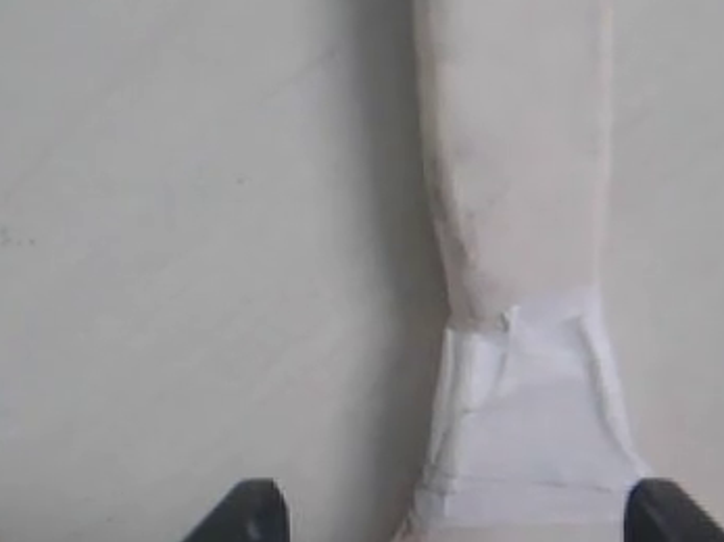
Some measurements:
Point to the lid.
No lid in view

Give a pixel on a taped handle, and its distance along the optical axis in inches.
<508, 124>, 5.2 inches

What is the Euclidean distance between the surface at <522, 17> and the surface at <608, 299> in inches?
1.8

